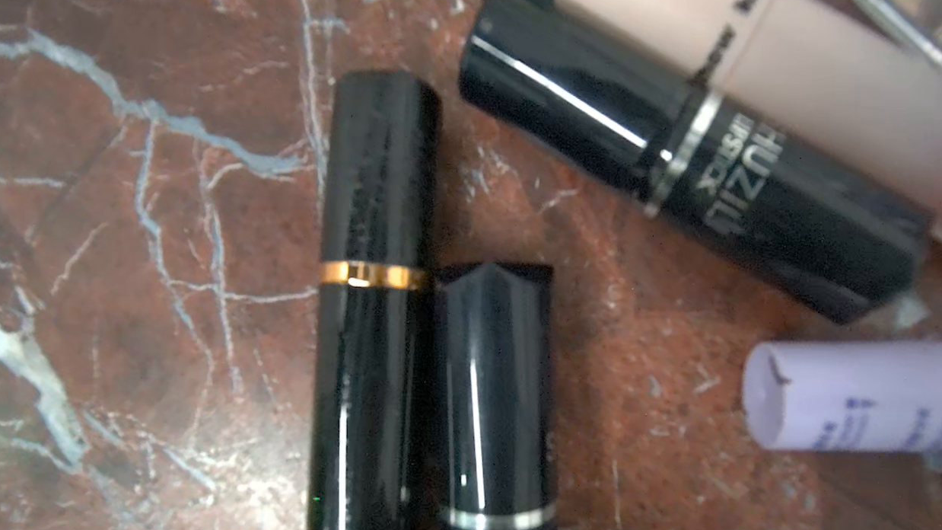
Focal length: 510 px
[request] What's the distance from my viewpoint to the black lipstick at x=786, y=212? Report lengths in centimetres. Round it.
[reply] The black lipstick at x=786, y=212 sits about 8 centimetres away.
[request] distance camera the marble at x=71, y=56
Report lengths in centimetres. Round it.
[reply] The depth is 11 centimetres.
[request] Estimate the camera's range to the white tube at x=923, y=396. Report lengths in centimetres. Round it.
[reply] 8 centimetres, roughly.
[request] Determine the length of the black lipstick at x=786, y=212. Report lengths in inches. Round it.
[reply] Looks like 3 inches.
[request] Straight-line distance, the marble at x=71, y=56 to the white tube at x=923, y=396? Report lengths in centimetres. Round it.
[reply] They're about 17 centimetres apart.
